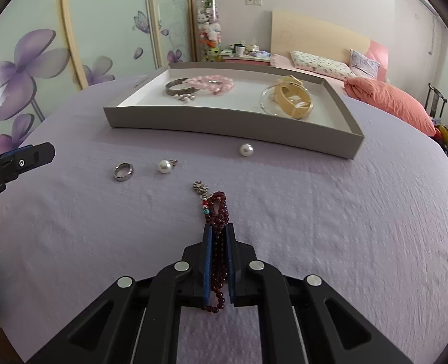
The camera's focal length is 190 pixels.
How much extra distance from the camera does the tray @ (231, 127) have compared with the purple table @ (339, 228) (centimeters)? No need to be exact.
6 centimeters
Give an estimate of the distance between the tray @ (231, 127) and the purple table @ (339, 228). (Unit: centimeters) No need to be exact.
14 centimeters
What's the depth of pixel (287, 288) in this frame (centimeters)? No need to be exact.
7 centimeters
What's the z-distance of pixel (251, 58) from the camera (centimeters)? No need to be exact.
152 centimeters
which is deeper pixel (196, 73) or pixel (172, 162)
Pixel (196, 73)
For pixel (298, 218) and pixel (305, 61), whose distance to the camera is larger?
Pixel (305, 61)
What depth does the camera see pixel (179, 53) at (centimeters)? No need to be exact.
149 centimeters
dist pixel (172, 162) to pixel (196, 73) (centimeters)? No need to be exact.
26 centimeters
